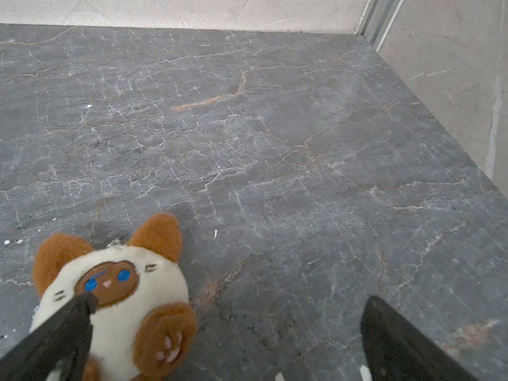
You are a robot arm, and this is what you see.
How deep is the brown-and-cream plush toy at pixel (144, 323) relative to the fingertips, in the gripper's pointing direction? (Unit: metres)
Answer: 0.016 metres
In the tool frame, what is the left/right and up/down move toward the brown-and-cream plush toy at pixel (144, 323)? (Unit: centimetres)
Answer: Left by 4.2 centimetres / down by 3.4 centimetres
